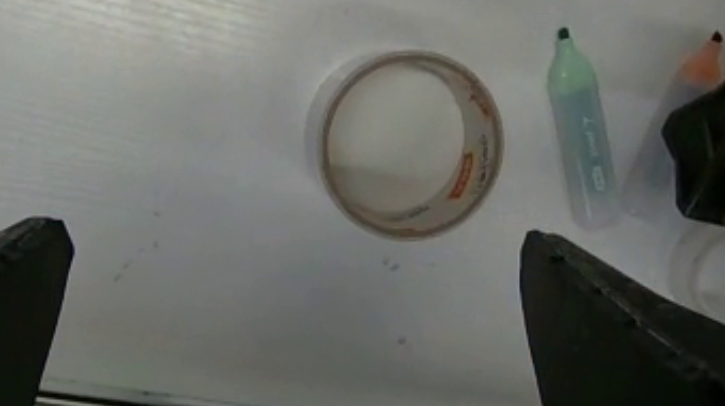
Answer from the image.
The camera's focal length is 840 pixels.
forward reach from the fingertips to the metal rail at <150, 402> - 84 millimetres.
the beige tape roll at <409, 142> left/right from fingers - Right by 47 millimetres.
the metal rail at <150, 402> horizontal side vs hand - Left.
the beige tape roll at <409, 142> distance along gripper axis - 185 millimetres.
